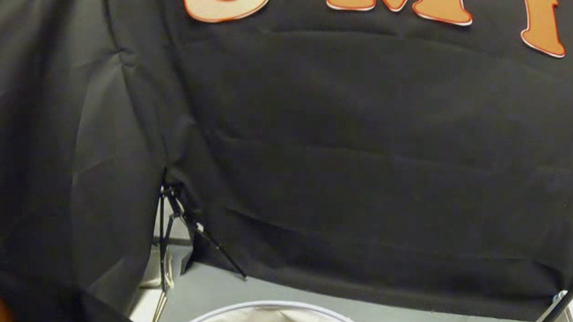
Q: What depth does the camera see the spot at (57, 238) at? Round it.
A: 0.75 metres
Q: What's the camera's distance to the spot at (209, 204)? Round it.
A: 1.06 metres
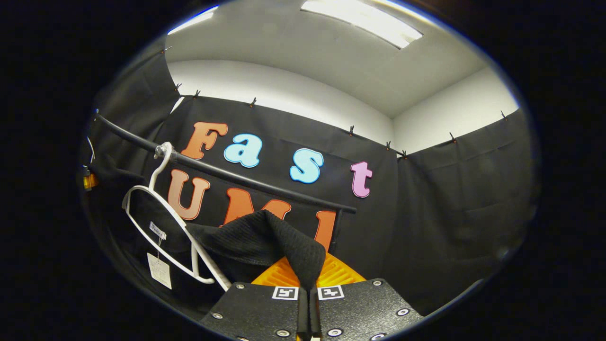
Q: What depth does the camera see the spot at (346, 116) at? Round it.
A: 1.87 metres
Q: What's the camera's distance to the spot at (223, 166)? Round it.
A: 0.82 metres
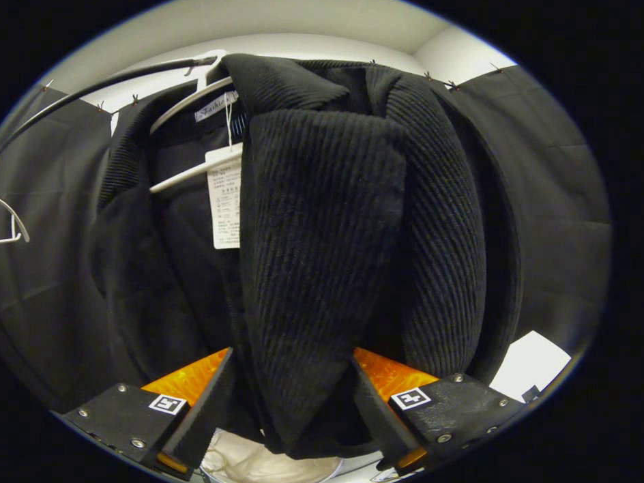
Q: What depth does the camera see the spot at (469, 282) at? Round it.
A: 0.08 metres
Q: What's the camera's distance to the spot at (164, 160)? Round it.
A: 0.16 metres
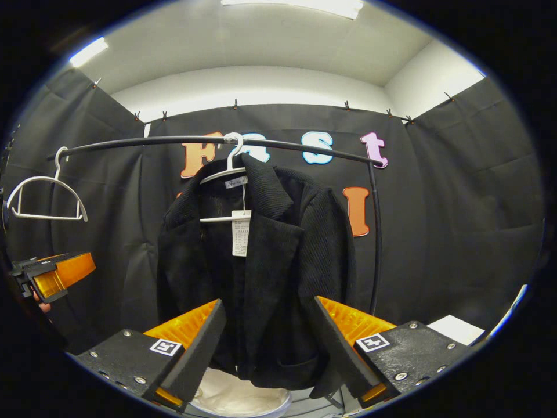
Q: What depth does the camera see the spot at (321, 166) at? Round it.
A: 1.03 metres
Q: What's the camera's distance to the spot at (331, 324)? Round it.
A: 0.09 metres
